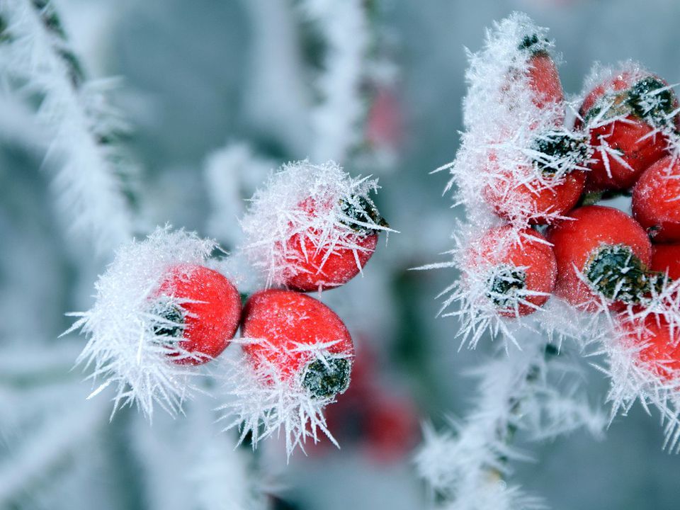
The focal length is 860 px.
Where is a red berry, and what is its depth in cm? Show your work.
Location: (295, 334)
Opposite edges: (248, 300), (348, 380)
Size in pixels = √((348 − 248)² + (380 − 300)²) = 128 px
Actual size ≈ 1.3 cm
Depth = focal length × actual size / size in pixels = 860 × 1.3 / 128 = 8.7 cm
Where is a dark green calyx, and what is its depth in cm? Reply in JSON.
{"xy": [618, 273], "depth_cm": 8.6}
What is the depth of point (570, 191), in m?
0.09
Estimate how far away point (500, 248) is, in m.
0.09
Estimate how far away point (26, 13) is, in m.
0.11
